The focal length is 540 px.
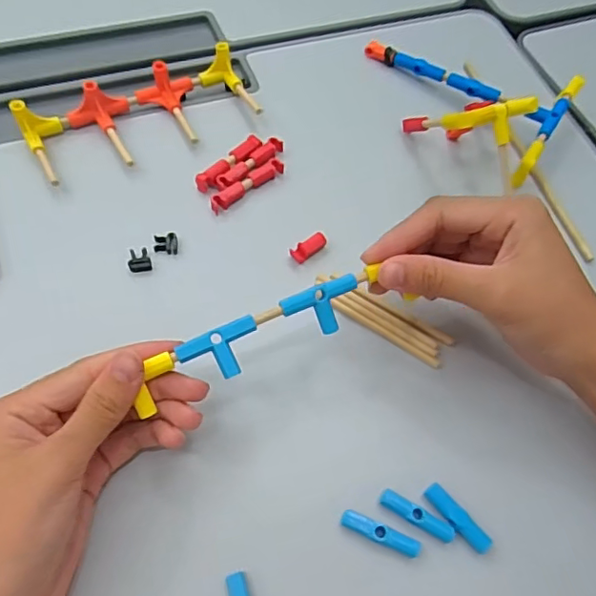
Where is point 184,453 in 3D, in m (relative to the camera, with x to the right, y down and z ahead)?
(-0.060, 0.082, 0.283)

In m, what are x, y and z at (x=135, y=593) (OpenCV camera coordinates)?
(-0.076, 0.139, 0.245)

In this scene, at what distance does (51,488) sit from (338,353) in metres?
0.166

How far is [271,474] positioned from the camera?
11.08 inches

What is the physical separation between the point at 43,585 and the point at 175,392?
96mm

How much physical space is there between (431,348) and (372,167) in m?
0.148

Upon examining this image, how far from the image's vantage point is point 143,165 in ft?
1.237

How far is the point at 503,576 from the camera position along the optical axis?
0.844ft

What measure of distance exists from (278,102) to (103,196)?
0.487 ft

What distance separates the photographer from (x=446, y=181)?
39.4 cm

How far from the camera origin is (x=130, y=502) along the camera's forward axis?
0.874 ft

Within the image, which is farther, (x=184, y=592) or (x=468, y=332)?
(x=468, y=332)

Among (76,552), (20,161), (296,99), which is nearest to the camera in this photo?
(76,552)

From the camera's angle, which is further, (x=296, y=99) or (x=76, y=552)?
(x=296, y=99)

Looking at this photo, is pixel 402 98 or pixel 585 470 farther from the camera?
pixel 402 98

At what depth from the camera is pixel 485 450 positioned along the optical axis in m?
0.291

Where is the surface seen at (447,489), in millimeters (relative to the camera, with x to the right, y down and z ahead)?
(81, 103, 281)

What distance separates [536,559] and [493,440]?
6.4 centimetres

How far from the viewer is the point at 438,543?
0.873 feet

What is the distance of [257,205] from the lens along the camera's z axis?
1.214 ft

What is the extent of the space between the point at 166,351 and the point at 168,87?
223 millimetres

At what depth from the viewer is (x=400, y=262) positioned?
273 millimetres

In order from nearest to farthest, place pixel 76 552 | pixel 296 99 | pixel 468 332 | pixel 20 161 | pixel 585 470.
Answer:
pixel 76 552 → pixel 585 470 → pixel 468 332 → pixel 20 161 → pixel 296 99
